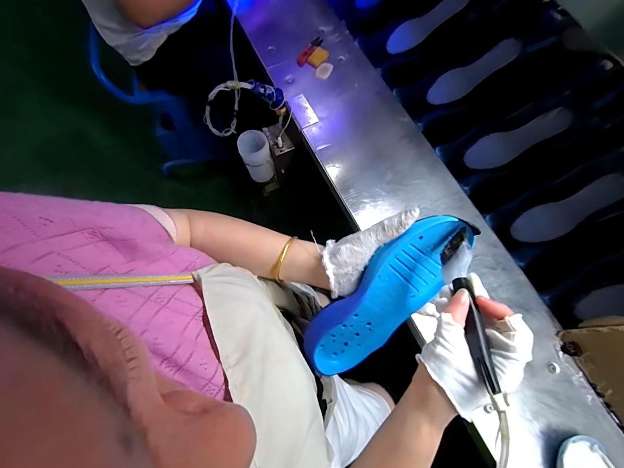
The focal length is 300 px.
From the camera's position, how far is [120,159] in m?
1.34

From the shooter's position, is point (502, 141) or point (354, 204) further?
point (502, 141)

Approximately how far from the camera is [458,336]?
262 millimetres

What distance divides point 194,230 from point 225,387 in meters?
0.20

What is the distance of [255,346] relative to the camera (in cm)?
26.6

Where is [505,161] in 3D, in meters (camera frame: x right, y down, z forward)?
(0.443, -0.166, 0.698)

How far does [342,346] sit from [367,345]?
0.103ft

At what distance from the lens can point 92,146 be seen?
1.28 meters

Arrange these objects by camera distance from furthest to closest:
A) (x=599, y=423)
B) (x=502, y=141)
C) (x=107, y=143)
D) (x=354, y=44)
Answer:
(x=107, y=143), (x=354, y=44), (x=502, y=141), (x=599, y=423)

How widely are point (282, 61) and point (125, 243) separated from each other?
0.69 meters

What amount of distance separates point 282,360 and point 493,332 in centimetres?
19.0

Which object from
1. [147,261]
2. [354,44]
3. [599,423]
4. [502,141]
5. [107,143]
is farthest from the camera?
[107,143]

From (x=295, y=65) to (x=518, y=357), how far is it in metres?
0.76

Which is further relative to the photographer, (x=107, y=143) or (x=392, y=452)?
(x=107, y=143)

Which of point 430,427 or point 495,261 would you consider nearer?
point 430,427

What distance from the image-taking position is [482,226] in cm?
61.3

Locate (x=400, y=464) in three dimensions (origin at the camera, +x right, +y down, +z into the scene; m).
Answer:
(0.076, 0.198, 0.261)

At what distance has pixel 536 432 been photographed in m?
0.50

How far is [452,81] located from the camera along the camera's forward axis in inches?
30.17

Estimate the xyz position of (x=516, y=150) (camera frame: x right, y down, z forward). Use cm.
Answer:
(46.7, -19.0, 69.4)

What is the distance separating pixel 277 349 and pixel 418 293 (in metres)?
0.19

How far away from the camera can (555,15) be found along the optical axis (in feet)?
3.25

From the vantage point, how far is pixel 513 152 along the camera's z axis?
2.284ft
